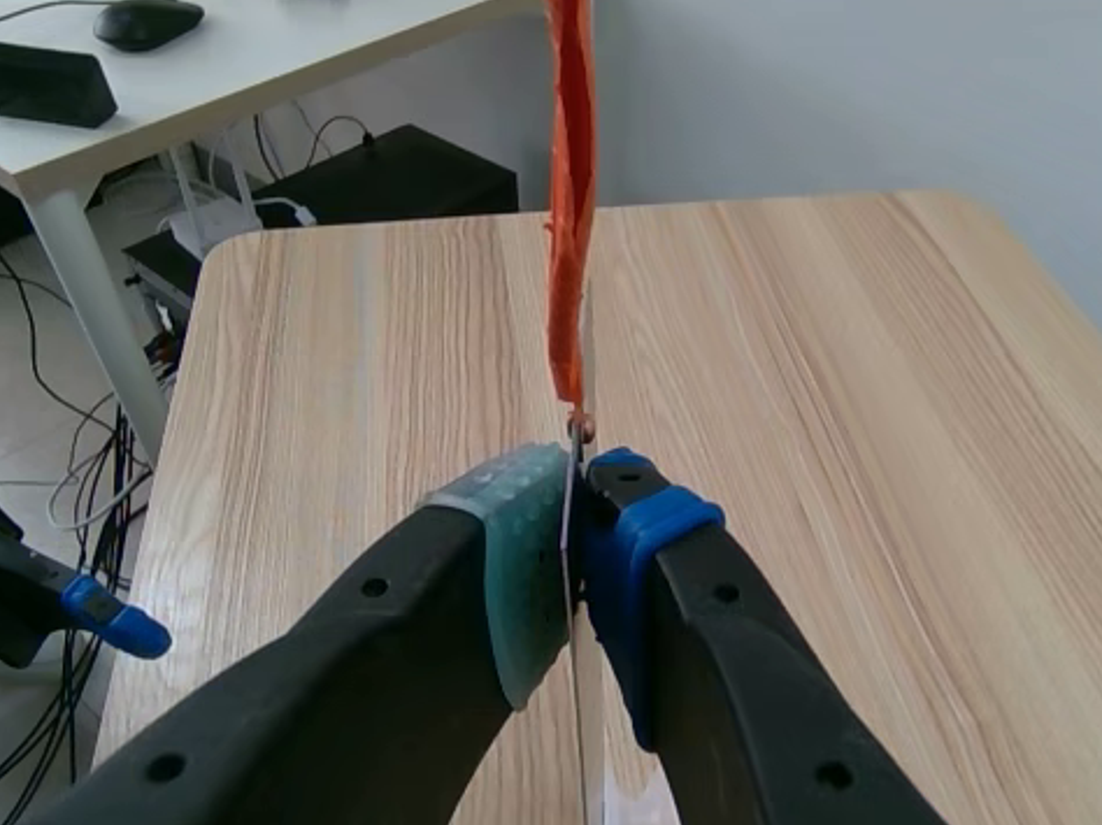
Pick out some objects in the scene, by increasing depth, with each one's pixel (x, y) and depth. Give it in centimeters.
- white power adapter: [215, 221], 110.8 cm
- black box: [408, 173], 122.8 cm

